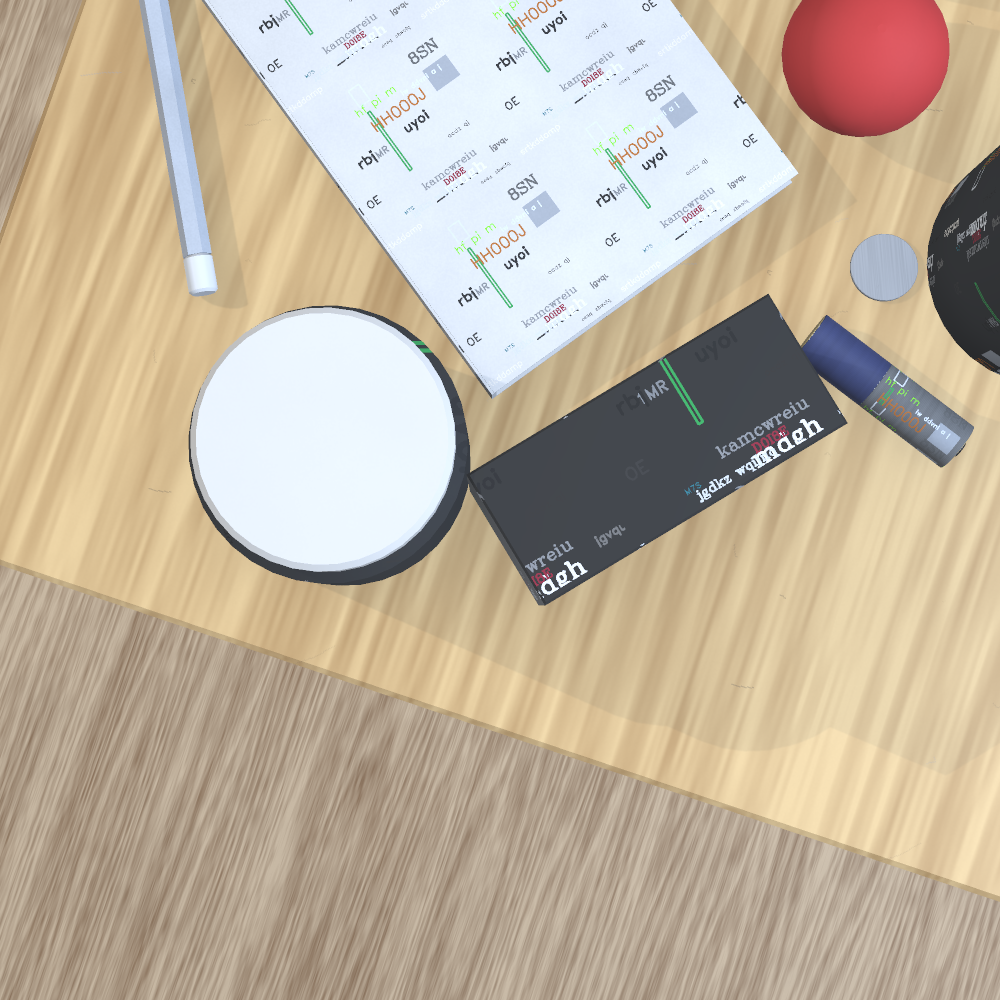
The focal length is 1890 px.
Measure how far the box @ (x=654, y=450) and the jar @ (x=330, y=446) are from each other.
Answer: 3.9 inches
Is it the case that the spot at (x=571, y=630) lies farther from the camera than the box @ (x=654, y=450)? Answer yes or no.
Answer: Yes
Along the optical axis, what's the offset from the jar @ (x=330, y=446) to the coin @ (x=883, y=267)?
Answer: 3.9 inches
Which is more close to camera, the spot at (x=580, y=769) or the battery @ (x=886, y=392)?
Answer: The battery @ (x=886, y=392)
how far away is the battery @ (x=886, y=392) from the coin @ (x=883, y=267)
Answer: 1.9 inches
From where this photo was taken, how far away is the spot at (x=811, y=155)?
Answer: 26.7 inches
